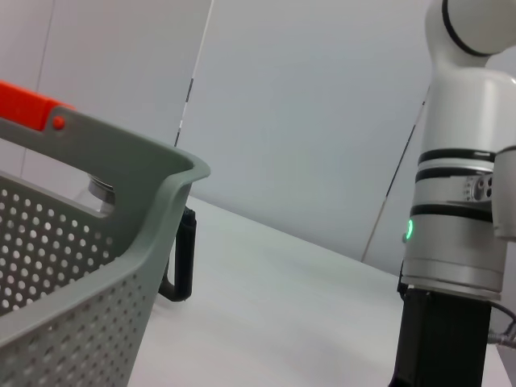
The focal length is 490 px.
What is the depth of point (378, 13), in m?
0.77
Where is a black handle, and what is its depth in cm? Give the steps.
Position in the image: (178, 292)
Edge pixels: (172, 301), (195, 221)
Apparent span = sqrt((195 - 172)^2 + (301 - 221)^2) = 83 px
Actual span: about 8.2 cm
Distance = focal length * actual span / apparent span = 490 * 8.2 / 83 = 48.4 cm
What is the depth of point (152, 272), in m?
0.27
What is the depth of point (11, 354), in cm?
16.5
